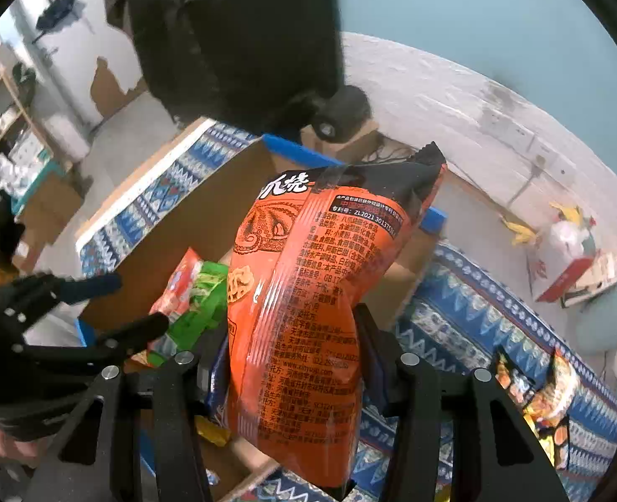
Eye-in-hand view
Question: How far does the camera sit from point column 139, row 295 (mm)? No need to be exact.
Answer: Approx. 244 millimeters.

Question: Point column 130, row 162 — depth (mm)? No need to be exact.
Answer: Approx. 1125 millimeters.

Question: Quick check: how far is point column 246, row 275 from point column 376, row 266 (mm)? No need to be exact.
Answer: Approx. 47 millimeters.

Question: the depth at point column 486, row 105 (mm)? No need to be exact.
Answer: Approx. 508 millimeters.

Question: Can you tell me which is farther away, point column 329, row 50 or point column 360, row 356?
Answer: Point column 329, row 50.

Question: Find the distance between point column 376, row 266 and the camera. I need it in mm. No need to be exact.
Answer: Approx. 93 millimeters.

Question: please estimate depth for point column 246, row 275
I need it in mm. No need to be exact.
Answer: Approx. 91 millimeters.

